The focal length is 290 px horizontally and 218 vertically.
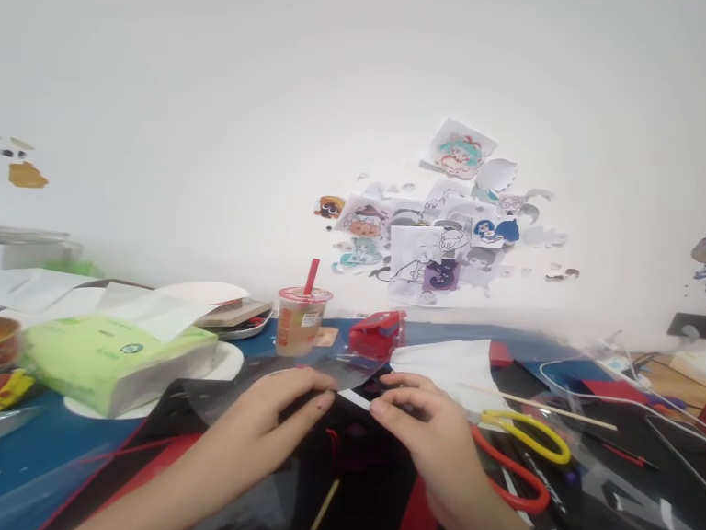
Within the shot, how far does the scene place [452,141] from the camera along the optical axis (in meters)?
0.564

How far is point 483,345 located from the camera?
466mm

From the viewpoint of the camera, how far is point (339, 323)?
0.662m

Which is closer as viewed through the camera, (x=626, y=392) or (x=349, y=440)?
(x=349, y=440)

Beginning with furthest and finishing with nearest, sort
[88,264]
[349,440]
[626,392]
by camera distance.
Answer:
[88,264] > [626,392] > [349,440]

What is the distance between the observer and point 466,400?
40.7 centimetres

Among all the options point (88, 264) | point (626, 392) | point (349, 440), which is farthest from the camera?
point (88, 264)

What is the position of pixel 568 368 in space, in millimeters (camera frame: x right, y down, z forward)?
(415, 268, 512)

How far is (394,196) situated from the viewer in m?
0.622

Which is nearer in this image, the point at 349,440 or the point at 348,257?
the point at 349,440

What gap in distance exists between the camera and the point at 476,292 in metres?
0.688

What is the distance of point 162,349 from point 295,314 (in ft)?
0.548

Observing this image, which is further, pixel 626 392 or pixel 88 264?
pixel 88 264

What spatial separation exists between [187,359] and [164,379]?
3.3 centimetres

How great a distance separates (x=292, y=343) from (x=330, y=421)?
27.8 cm

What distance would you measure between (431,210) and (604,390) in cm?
54.7

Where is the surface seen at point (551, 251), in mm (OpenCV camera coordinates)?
(487, -42, 631)

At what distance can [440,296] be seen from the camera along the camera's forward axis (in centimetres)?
69.5

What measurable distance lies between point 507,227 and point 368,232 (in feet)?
1.042

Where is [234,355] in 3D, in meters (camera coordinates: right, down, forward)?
(-0.170, 0.179, 0.519)

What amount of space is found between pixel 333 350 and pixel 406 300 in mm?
222

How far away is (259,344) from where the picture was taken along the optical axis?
571 millimetres

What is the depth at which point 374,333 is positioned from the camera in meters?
0.582
